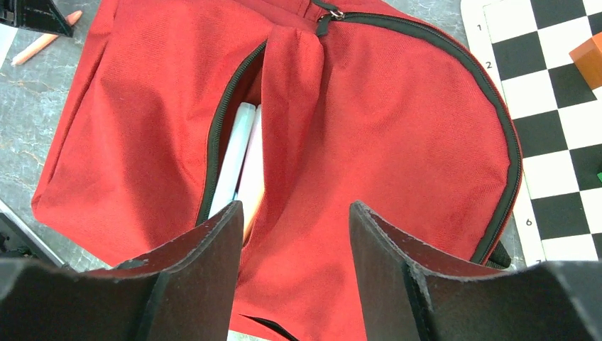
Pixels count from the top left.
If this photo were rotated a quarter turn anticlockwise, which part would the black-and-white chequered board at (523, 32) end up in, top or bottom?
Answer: top
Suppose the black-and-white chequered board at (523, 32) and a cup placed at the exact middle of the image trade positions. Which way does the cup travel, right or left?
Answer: right
